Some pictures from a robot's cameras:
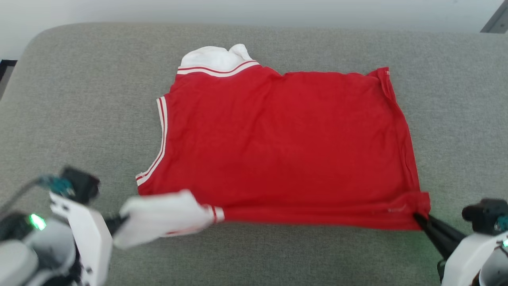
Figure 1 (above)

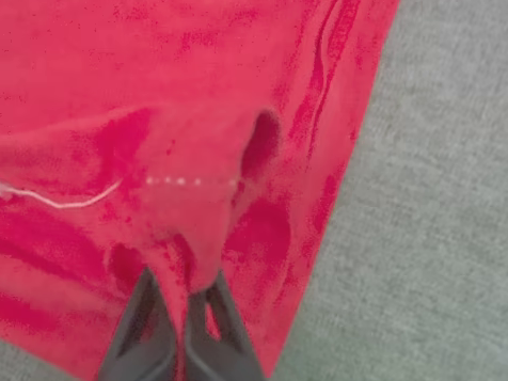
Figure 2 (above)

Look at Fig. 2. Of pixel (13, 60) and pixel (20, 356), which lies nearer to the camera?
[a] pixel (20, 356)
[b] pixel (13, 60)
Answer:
a
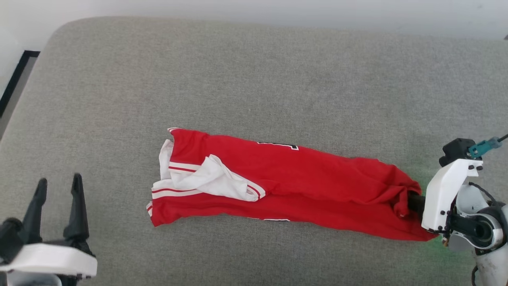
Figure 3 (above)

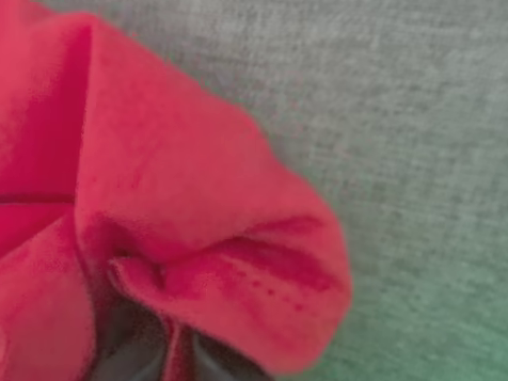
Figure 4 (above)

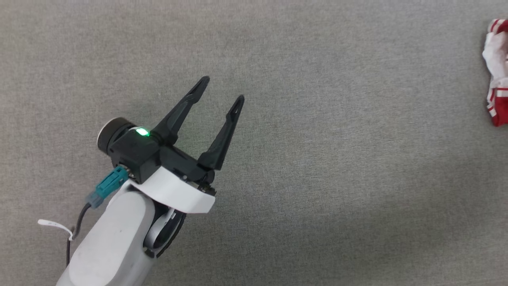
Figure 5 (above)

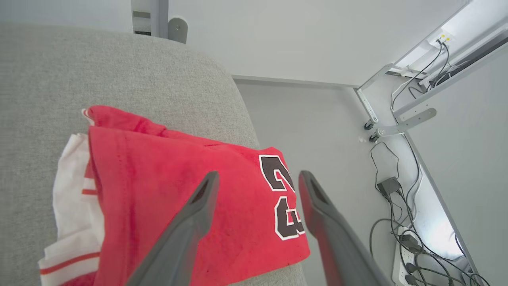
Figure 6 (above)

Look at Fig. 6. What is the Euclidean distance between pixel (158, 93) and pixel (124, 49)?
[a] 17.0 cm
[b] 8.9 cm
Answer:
b
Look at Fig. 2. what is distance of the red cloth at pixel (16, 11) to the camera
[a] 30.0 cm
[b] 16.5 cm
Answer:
b
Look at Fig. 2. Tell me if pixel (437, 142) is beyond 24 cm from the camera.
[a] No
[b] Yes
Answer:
a
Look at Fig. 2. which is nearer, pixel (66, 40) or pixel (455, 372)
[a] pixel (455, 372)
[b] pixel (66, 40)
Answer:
a
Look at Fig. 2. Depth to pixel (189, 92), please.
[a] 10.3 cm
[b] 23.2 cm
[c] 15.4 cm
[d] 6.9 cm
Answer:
c
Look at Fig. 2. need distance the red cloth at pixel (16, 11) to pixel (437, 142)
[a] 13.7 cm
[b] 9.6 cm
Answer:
a
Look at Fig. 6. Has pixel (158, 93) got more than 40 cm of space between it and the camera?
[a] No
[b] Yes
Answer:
a
